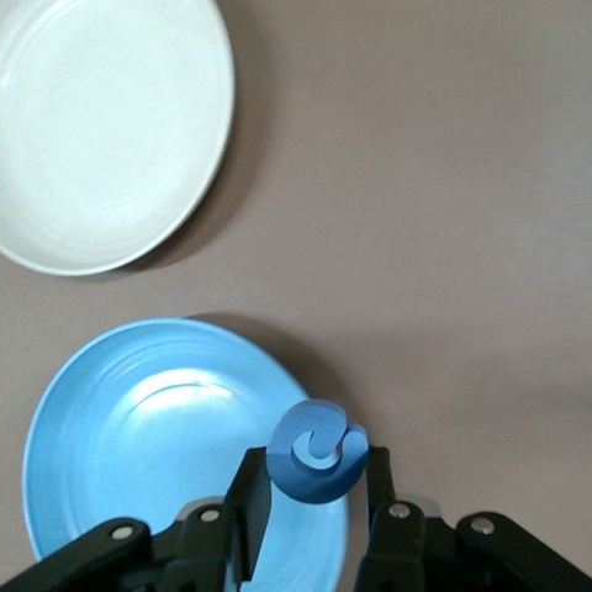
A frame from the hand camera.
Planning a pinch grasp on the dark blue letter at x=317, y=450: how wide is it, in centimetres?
3.1 centimetres.

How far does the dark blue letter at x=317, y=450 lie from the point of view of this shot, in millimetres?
152 millimetres.

